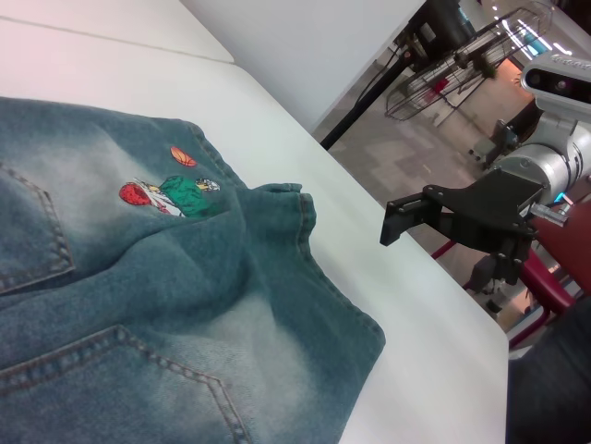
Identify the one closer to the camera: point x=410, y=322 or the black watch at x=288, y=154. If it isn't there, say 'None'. None
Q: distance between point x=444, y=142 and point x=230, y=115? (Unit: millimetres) 4504 mm
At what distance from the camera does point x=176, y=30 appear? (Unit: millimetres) 818 mm
